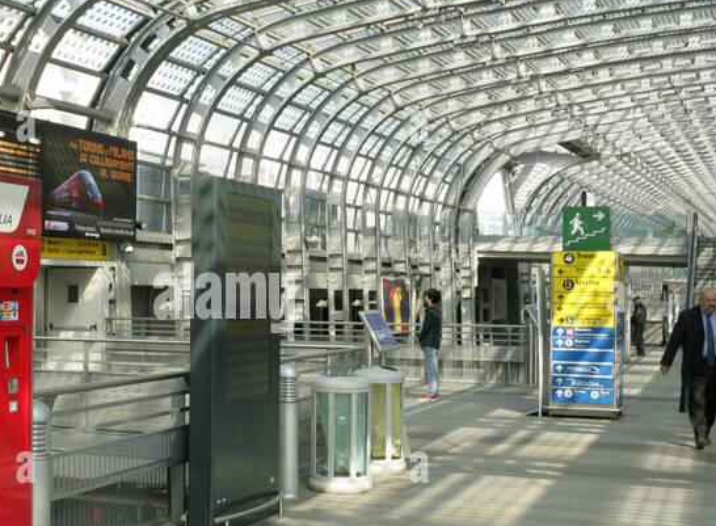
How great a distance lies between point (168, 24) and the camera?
25.4 meters

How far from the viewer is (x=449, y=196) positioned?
174ft

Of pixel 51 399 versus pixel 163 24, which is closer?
pixel 51 399

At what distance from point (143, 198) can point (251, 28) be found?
4996 millimetres

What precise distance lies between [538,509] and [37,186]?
224 inches

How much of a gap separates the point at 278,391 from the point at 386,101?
98.3 feet

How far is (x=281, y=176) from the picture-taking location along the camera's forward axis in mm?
35555

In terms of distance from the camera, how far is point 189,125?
29.2 m

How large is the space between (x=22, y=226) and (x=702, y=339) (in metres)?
9.76

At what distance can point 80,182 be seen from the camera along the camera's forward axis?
74.4 feet

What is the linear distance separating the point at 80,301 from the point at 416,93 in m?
17.5

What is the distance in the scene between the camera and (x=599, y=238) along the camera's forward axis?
17548 millimetres

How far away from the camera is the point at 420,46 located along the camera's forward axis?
1273 inches

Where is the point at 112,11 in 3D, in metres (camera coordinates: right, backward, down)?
(-5.33, -23.86, -5.43)

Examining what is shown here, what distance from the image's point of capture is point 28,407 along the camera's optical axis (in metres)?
5.16

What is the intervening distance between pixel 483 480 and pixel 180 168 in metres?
19.6

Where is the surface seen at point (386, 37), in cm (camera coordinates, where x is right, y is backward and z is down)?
(70, -3166, -623)

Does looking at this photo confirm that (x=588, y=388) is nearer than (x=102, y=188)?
Yes

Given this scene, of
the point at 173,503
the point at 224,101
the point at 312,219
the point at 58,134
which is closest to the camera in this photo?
the point at 173,503

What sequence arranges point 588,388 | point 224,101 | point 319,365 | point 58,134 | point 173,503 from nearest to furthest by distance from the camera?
point 173,503, point 319,365, point 588,388, point 58,134, point 224,101

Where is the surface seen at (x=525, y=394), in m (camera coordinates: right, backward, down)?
(3.21, -21.79, 2.57)

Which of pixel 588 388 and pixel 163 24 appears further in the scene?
pixel 163 24

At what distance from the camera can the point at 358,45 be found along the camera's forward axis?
3171cm
